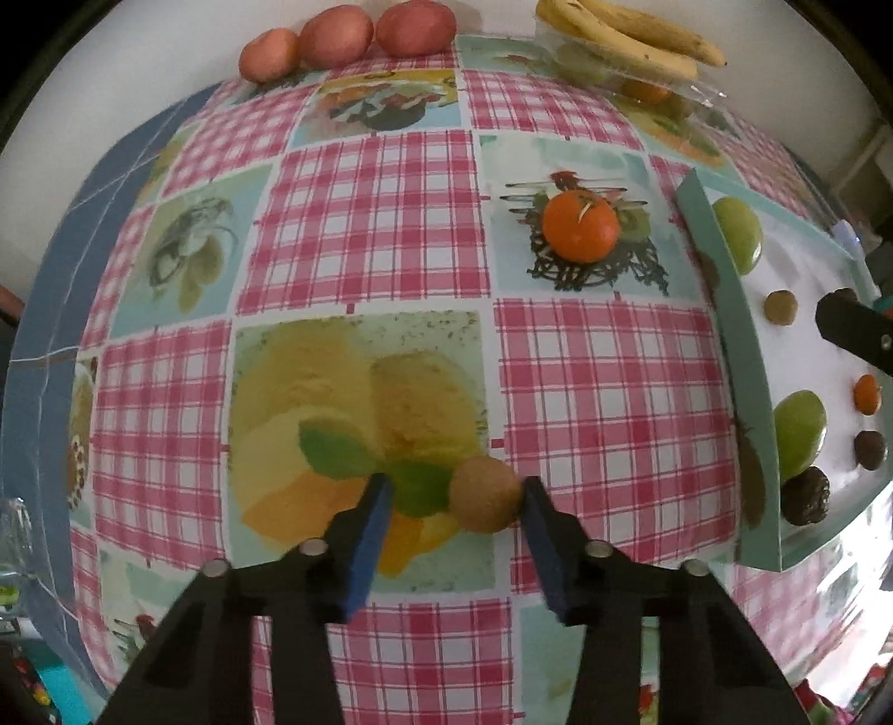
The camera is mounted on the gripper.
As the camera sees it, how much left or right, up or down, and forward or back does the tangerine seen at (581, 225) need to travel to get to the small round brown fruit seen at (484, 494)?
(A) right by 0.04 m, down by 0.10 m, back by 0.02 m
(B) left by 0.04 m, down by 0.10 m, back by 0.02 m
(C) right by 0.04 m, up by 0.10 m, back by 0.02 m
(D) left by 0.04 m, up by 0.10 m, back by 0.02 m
B
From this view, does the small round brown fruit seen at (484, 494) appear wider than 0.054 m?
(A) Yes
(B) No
B
